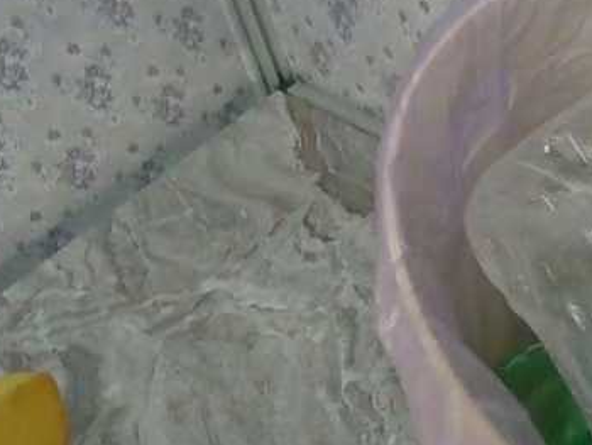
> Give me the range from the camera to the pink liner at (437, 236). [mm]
199 millimeters
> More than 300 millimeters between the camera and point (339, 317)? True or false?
true
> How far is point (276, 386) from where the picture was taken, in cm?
49.8 centimeters
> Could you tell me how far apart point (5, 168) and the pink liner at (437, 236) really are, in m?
0.555 meters
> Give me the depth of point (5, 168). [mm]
654 millimeters
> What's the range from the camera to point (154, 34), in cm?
68.5 centimeters
